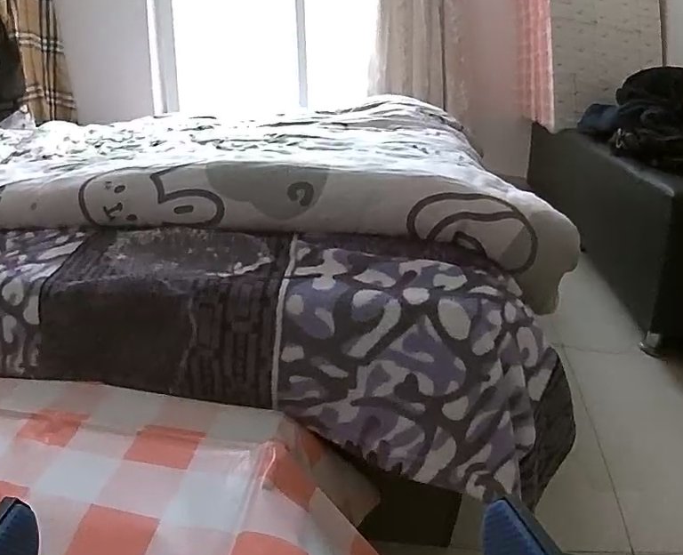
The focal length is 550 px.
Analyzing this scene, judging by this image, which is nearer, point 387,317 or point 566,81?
point 387,317

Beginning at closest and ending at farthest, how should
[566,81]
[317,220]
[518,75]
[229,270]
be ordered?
[229,270] → [317,220] → [566,81] → [518,75]

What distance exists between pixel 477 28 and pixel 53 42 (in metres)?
2.00

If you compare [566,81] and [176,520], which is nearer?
[176,520]

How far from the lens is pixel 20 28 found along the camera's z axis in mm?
2034

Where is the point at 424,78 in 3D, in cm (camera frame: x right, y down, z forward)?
(36.7, -84.5, 221.3)

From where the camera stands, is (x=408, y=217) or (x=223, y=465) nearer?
(x=223, y=465)

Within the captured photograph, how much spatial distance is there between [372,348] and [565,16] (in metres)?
1.70

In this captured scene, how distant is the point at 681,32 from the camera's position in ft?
4.83

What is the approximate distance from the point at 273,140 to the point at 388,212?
0.62 m

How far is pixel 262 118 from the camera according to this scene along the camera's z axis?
60.49 inches

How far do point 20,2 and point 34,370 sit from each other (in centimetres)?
234.2

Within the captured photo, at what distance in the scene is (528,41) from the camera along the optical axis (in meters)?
1.98

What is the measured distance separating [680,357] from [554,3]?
4.066 feet

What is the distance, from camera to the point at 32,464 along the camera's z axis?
0.37 m

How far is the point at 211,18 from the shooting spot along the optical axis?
7.783ft

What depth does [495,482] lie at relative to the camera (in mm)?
465

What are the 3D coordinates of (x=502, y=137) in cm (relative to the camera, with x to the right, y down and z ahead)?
(71.7, -62.4, 230.0)

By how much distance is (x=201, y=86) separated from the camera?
2.50 metres

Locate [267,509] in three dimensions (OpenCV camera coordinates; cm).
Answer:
(-4.9, 15.8, 35.0)

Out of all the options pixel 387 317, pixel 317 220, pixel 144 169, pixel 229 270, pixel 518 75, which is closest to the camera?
pixel 387 317

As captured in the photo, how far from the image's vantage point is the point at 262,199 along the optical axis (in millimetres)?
616

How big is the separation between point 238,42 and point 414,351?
2.33 metres
